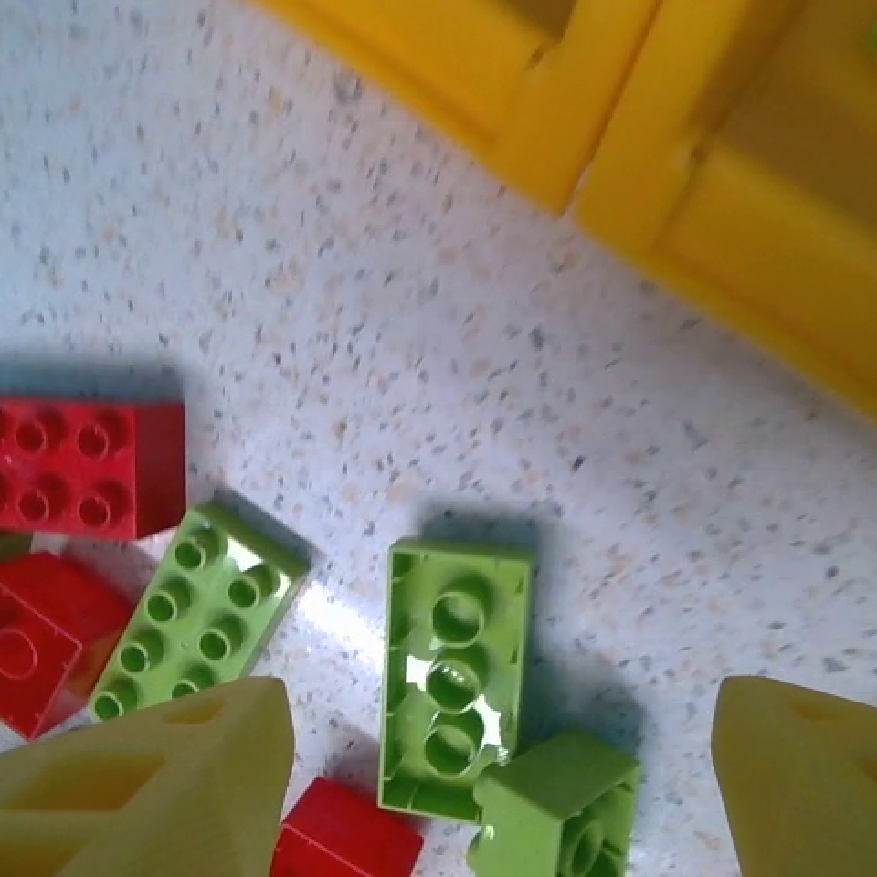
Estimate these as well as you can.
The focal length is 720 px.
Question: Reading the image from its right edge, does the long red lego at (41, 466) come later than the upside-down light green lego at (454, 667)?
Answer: yes

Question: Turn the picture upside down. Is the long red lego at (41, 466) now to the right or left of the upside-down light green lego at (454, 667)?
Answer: right

